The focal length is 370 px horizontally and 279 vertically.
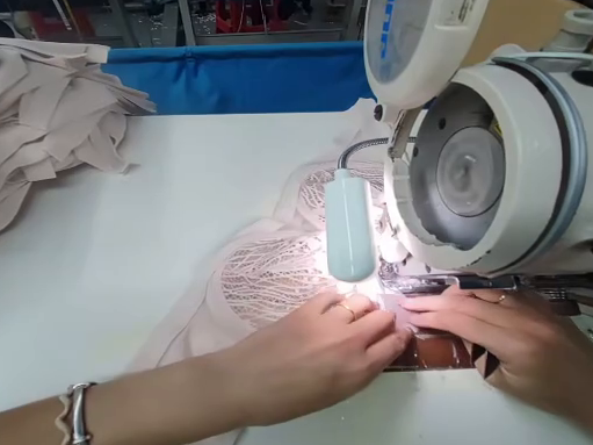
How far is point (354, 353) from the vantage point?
23.7 centimetres

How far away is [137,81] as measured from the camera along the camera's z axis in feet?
2.151

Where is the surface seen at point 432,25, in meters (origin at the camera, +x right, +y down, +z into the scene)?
(0.050, -0.096, 0.136)

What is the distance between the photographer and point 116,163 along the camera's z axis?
1.313 feet

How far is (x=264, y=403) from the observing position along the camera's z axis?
0.214m

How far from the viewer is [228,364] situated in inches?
8.84

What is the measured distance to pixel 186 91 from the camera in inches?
27.10

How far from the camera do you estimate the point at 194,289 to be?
31.6 centimetres

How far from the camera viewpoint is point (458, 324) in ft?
0.876

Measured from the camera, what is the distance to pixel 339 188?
0.762ft

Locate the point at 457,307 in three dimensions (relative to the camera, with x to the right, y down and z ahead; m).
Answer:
(0.112, 0.079, 0.275)

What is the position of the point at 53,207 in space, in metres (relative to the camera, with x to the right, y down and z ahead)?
(-0.260, -0.021, 0.367)

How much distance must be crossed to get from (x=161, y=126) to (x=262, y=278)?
30.6cm

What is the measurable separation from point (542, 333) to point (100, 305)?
0.322 meters

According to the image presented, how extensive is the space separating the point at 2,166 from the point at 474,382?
46.9cm
